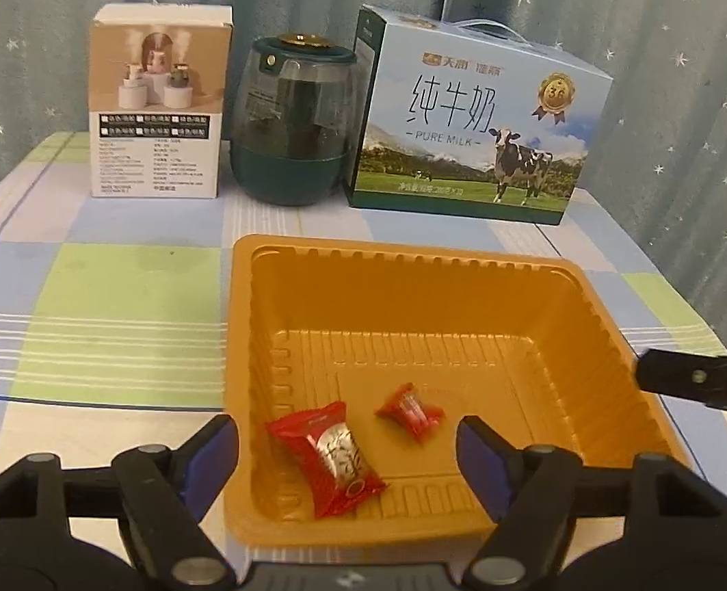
Measured in 3D, the distance from the larger red snack packet at (x=327, y=457) to the checked tablecloth at (x=89, y=293) is 23.7 cm.
The scene depth at the checked tablecloth at (x=89, y=293) is 36.1 cm.
The scene depth at the small red candy at (x=409, y=410) is 31.4 cm.
